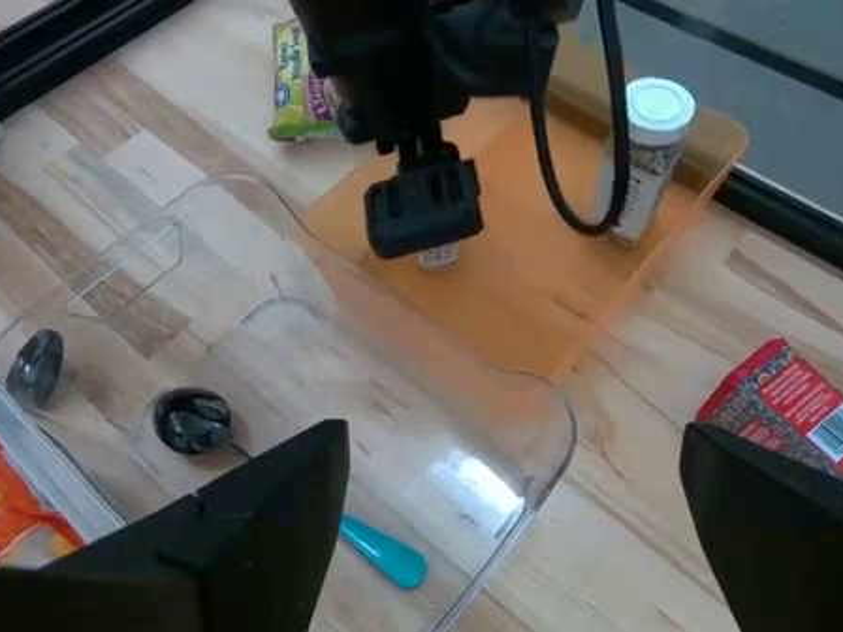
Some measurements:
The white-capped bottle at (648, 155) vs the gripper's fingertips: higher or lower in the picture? Higher
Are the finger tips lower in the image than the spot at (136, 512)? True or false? False
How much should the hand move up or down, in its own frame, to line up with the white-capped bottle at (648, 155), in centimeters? Up 3.1 cm
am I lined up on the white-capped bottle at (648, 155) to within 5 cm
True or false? False
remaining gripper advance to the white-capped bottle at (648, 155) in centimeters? Approx. 28.9 cm
